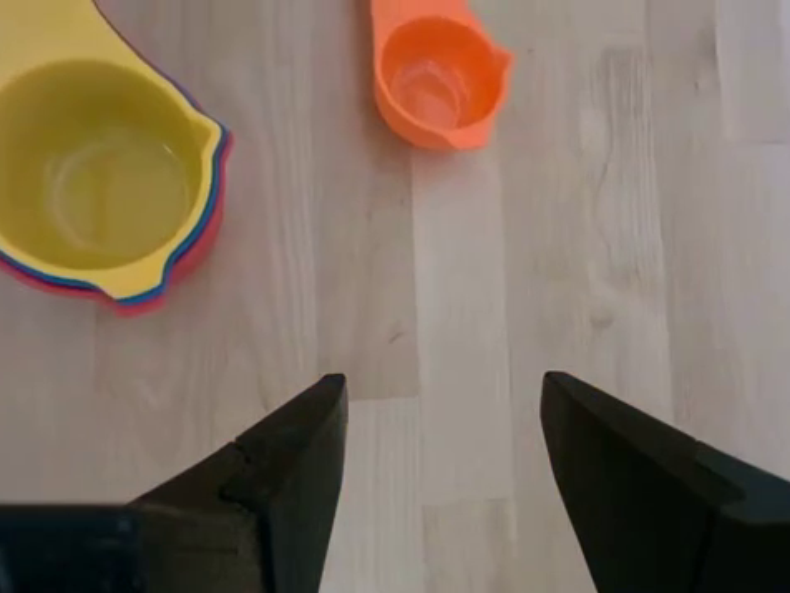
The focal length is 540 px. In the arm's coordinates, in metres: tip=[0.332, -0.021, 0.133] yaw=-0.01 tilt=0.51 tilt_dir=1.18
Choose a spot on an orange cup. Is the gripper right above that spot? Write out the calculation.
Orange cup: at (442, 67)
Where the gripper would land: (349, 377)
Gap right in the image ~ 0.042 m
Gap up in the image ~ 0.148 m
Image right, in the arm's axes = (cos(yaw), sin(yaw)) = (cos(-0.01), sin(-0.01)) = (1.000, -0.010)
Image up, in the arm's axes = (-sin(yaw), cos(yaw)) = (0.010, 1.000)
Move = gap right * image right + gap up * image up = 0.042 * (1.000, -0.010) + 0.148 * (0.010, 1.000) = (0.043, 0.148) m
New position = tip + move = (0.332, -0.021) + (0.043, 0.148) = (0.375, 0.127) m
Distance to move = sqrt(0.043**2 + 0.148**2) = 0.154 m
Lined up (within 0.02 m)? 0.154 >= 0.02, so no
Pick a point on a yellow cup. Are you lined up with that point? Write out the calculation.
Yellow cup: at (87, 150)
Where the gripper would land: (349, 377)
Gap right in the image ~ -0.112 m
Gap up in the image ~ 0.092 m
Image right, in the arm's axes = (cos(yaw), sin(yaw)) = (cos(-0.01), sin(-0.01)) = (1.000, -0.010)
Image up, in the arm's axes = (-sin(yaw), cos(yaw)) = (0.010, 1.000)
Move = gap right * image right + gap up * image up = -0.112 * (1.000, -0.010) + 0.092 * (0.010, 1.000) = (-0.111, 0.093) m
New position = tip + move = (0.332, -0.021) + (-0.111, 0.093) = (0.221, 0.072) m
Distance to move = sqrt((-0.111)**2 + 0.093**2) = 0.145 m
Lined up (within 0.02 m)? 0.145 >= 0.02, so no
